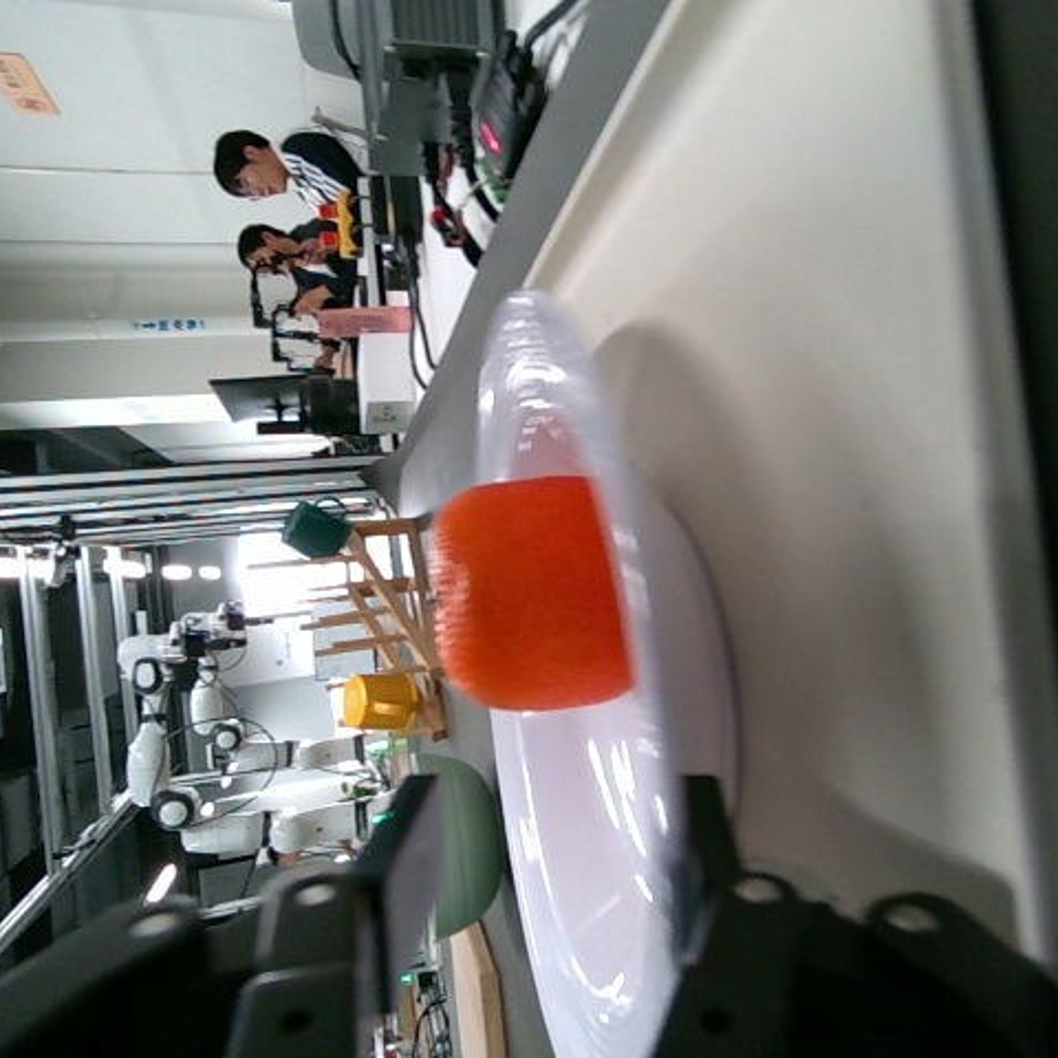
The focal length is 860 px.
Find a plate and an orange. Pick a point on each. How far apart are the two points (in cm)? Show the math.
Plate: pixel (627, 871), depth ≈ 25.5 cm
Orange: pixel (534, 591), depth ≈ 21.3 cm
Difference in the image plane ≈ 9.0 cm
Depth difference = 25.5 - 21.3 = 4.2 cm
Distance = sqrt(difference in the image plane^2 + depth difference^2) = sqrt(9.0^2 + 4.2^2) = 9.9 cm
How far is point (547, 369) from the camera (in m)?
0.228
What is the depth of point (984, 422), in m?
0.116
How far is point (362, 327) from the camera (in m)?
1.127
